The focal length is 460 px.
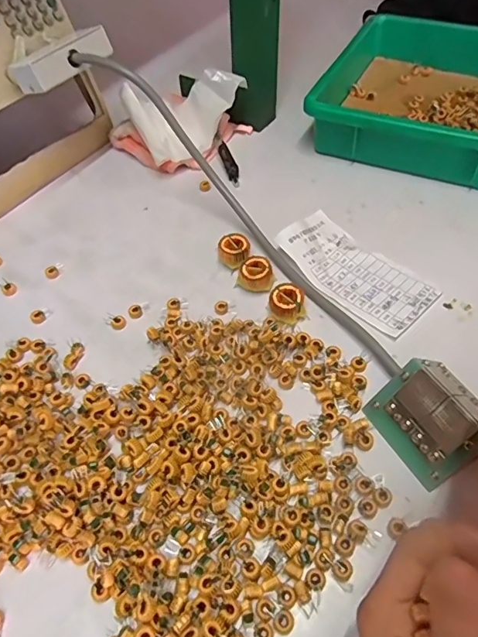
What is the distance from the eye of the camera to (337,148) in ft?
1.69

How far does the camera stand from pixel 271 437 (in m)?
0.31

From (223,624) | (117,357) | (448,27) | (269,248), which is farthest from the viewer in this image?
(448,27)

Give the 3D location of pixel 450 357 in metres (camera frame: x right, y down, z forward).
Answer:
(0.161, 0.029, 0.349)

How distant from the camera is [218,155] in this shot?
1.719 feet

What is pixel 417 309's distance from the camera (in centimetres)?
37.5

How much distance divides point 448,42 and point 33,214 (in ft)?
1.79

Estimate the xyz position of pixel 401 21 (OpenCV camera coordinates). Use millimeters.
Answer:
(206, -376, 589)

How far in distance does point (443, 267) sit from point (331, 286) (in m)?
0.10

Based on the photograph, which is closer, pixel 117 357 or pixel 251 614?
pixel 251 614

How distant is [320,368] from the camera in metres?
0.34

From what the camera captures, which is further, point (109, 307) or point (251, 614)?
point (109, 307)

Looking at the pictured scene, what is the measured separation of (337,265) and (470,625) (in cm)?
29.5

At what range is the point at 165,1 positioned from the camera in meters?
0.89

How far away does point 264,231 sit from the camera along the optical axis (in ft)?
1.42

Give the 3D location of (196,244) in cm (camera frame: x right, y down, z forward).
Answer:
(-4.1, -7.1, 44.6)

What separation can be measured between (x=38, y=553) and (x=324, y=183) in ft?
1.35

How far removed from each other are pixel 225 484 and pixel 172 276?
0.664 feet

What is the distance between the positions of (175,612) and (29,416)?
0.550 feet

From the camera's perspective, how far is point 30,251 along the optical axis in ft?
1.48

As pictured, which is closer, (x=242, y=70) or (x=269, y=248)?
(x=269, y=248)

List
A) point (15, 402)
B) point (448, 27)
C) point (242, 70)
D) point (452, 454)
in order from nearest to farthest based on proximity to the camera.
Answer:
point (452, 454) < point (15, 402) < point (242, 70) < point (448, 27)

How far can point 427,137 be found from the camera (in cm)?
44.3
